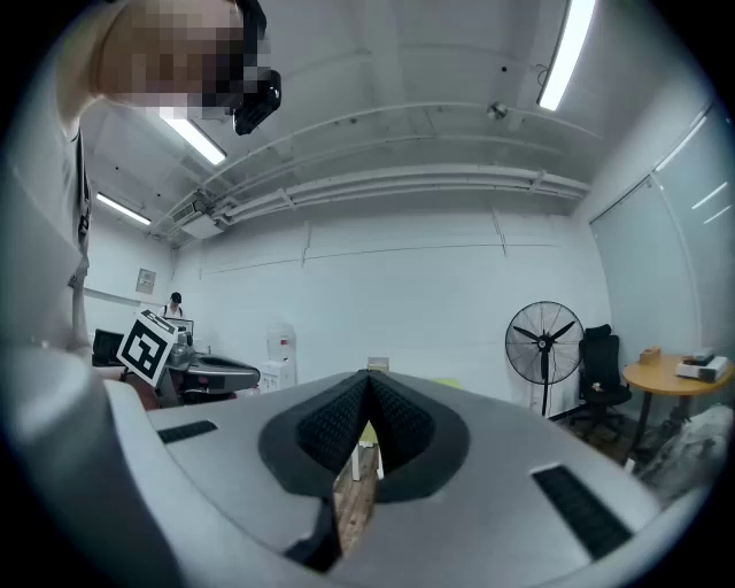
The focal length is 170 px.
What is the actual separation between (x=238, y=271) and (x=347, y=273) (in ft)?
6.666

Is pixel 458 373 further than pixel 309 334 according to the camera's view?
No

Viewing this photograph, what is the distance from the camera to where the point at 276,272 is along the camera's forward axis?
7.664ft

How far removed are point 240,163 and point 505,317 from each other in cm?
435.3

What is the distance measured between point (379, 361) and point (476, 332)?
1077mm

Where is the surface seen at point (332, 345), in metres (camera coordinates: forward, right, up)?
(1.923, -0.441, -0.661)

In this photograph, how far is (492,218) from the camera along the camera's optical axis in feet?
6.153

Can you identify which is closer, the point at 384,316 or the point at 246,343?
the point at 384,316

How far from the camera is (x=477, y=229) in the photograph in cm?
188.7

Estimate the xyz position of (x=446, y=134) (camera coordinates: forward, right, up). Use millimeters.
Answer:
(1518, 872, 1769)

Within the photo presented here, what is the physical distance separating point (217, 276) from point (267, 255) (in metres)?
1.329

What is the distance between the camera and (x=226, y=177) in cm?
225.0

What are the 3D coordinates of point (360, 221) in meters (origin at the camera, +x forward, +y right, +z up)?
(2.243, -0.142, 0.902)

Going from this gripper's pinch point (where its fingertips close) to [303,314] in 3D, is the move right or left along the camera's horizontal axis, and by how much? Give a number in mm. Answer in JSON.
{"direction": "left", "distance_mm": 835}

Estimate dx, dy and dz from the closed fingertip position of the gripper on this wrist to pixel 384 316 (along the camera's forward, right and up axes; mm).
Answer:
(1770, 155, -259)

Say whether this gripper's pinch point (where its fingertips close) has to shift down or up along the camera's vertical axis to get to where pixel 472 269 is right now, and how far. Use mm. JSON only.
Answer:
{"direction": "up", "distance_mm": 264}

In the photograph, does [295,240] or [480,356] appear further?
[295,240]

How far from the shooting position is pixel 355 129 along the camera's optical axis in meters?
1.922

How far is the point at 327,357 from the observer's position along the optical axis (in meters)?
1.899

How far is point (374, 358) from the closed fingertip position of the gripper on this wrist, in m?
1.403

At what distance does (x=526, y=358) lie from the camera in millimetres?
1318

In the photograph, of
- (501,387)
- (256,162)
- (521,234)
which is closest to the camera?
(501,387)

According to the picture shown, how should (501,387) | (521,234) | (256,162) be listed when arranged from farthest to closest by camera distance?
(256,162) → (521,234) → (501,387)

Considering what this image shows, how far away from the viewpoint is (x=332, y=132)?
6.420 feet

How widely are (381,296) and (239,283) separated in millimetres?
2365

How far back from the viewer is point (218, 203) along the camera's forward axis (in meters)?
2.183

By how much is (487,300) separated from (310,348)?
2.104 m
